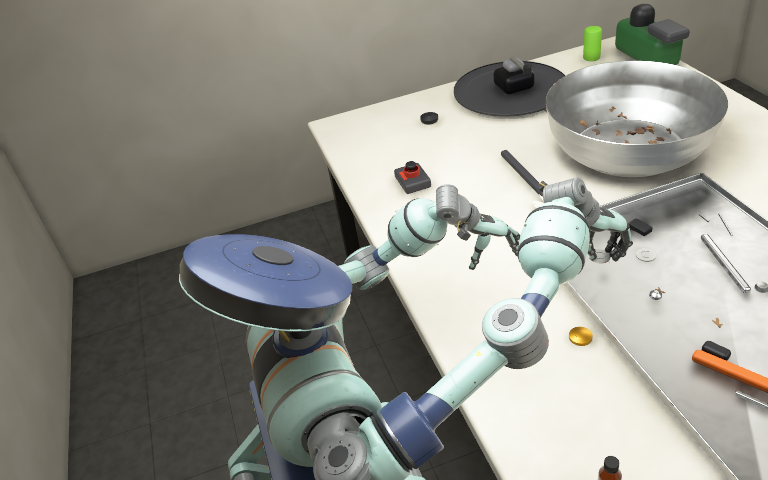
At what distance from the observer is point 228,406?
2.622 metres

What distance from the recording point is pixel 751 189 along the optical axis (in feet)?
6.735

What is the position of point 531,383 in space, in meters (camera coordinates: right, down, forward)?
(0.341, 0.332, 1.611)

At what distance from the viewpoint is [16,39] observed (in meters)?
2.681

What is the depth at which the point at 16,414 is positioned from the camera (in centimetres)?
220.3

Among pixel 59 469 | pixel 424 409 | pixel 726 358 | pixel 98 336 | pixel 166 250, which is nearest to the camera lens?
pixel 424 409

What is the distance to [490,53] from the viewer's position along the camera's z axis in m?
3.399

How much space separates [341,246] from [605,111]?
1.375 metres

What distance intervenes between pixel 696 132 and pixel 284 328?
1767 millimetres

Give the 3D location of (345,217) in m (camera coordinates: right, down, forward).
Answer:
(-0.163, -0.095, 2.950)

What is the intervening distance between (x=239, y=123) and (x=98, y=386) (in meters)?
1.279

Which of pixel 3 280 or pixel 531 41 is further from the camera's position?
pixel 531 41

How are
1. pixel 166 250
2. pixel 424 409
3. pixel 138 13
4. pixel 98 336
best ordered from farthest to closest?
1. pixel 166 250
2. pixel 98 336
3. pixel 138 13
4. pixel 424 409

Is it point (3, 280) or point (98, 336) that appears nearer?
point (3, 280)

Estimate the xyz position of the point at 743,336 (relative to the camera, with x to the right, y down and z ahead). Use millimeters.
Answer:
(841, 226, 1630)

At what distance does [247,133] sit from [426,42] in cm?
93.5

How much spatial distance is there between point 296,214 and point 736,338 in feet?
7.584

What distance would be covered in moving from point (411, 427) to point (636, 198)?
4.243 ft

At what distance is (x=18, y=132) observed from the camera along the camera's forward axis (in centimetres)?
288.2

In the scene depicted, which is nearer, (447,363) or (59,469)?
(447,363)

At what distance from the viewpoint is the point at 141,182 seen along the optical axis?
3186mm

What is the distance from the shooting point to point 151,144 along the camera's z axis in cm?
309.9

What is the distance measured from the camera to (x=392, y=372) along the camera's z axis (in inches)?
104.25
